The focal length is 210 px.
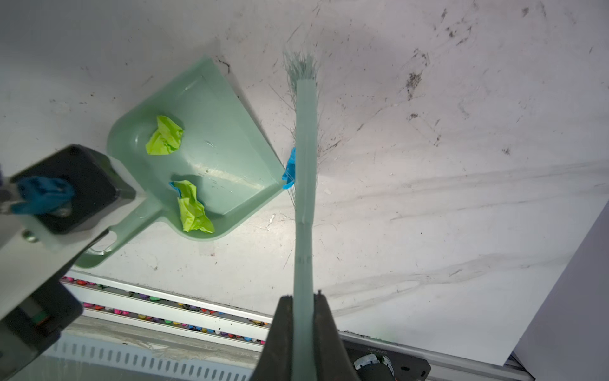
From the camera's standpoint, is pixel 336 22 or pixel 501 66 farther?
pixel 501 66

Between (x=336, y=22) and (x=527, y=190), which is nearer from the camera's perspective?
(x=336, y=22)

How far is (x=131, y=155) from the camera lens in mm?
215

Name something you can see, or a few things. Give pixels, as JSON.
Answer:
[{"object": "matching brush", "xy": [306, 132]}]

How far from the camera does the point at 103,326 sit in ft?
0.92

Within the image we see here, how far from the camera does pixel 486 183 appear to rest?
28.3 centimetres

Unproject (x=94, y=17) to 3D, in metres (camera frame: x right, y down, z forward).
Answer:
(-0.197, -0.149, 0.204)

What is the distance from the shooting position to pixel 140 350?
296mm

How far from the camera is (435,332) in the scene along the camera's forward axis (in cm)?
33.5

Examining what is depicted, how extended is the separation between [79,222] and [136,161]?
0.14m

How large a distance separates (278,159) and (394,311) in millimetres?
272

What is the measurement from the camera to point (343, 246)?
0.934ft

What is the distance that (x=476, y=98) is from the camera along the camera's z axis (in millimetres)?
255

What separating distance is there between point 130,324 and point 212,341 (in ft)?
0.36

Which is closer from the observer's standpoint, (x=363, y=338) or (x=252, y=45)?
(x=252, y=45)

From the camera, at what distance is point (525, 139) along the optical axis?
0.27 meters

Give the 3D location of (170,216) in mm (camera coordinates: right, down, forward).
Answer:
(-136, 31, 223)

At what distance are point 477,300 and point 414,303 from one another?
10.4cm
